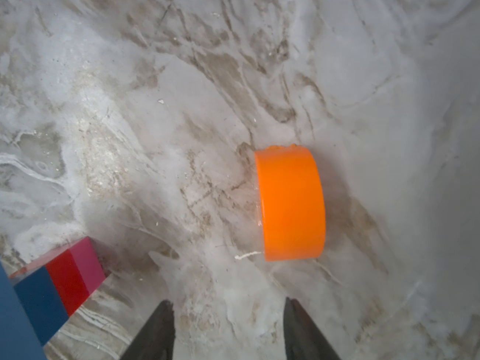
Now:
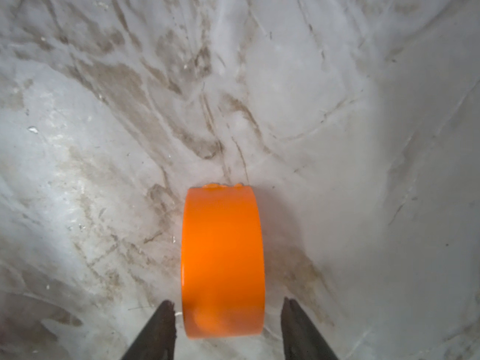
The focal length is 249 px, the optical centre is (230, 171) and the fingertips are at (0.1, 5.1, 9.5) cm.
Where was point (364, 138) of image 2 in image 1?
[408, 106]
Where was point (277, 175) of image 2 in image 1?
[337, 135]
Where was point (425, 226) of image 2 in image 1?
[468, 182]
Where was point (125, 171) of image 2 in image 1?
[221, 132]
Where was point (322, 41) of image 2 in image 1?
[372, 31]
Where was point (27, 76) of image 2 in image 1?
[162, 64]
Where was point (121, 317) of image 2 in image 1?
[209, 253]
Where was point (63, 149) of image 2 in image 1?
[180, 116]
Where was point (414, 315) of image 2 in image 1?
[464, 268]
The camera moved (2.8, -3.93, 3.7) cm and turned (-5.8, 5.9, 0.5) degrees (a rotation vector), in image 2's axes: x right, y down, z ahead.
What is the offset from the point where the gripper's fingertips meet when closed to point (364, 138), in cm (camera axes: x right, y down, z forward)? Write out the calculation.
Same point in image 1: (408, 106)
Lens distortion: small
Without the rotation = (408, 106) rotated by (5.8, -5.9, -0.5) degrees = (376, 82)
Disparity in y = 82 - 138 = -56 px
Pixels from centre = 82 - 171 = -89 px
Depth = (focal length · move down - pixels from centre · move ahead) / disparity = (249 · (-3.93) - (-89) · 3.7) / (-56) = (-978.57 - (-329.3)) / (-56) = -649.27 / (-56) = 11.6 cm
Right of the camera = (x - centre x) · depth / focal length = (364 - 230) · 11.6 / 249 = 6.2 cm
Down from the camera = (y - centre y) · depth / focal length = (138 - 171) · 11.6 / 249 = -1.5 cm
From the fingertips = (right, down, depth) - fingertips = (6.2, -1.5, 11.6) - (0.1, 5.1, 9.5) = (6.1, -6.6, 2.1) cm
Would closing now pinch that exact spot? no
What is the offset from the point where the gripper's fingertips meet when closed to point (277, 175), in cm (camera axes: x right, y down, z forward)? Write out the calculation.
Same point in image 1: (337, 135)
Lens distortion: small
Without the rotation = (337, 135) rotated by (5.8, -5.9, -0.5) degrees = (309, 110)
Disparity in y = 110 - 175 = -65 px
Pixels from centre = 110 - 171 = -61 px
Depth = (focal length · move down - pixels from centre · move ahead) / disparity = (249 · (-3.93) - (-61) · 3.7) / (-65) = (-978.57 - (-225.7)) / (-65) = -752.87 / (-65) = 11.6 cm
Right of the camera = (x - centre x) · depth / focal length = (277 - 230) · 11.6 / 249 = 2.2 cm
Down from the camera = (y - centre y) · depth / focal length = (175 - 171) · 11.6 / 249 = 0.2 cm
From the fingertips = (right, down, depth) - fingertips = (2.2, 0.2, 11.6) - (0.1, 5.1, 9.5) = (2.1, -4.9, 2.1) cm
Would closing now pinch that exact spot? no
